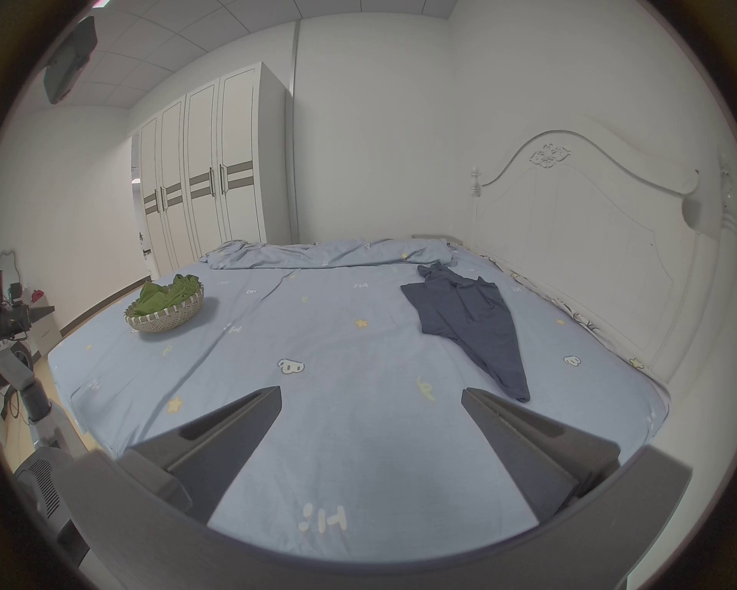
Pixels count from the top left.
the spot at <387, 184> vs the spot at <338, 296> closest ... spot at <338, 296>
the spot at <490, 380> camera depth (centimeters) ... 30
camera-to-spot at <261, 196> distance (centimeters) ... 128
Euclidean distance the spot at <481, 254> to the spot at <338, 296> (centimeters) ... 99
range to the spot at <481, 254> (centimeters) ... 114
front-most of the spot at <430, 214>, the spot at <343, 342> ... spot at <343, 342>
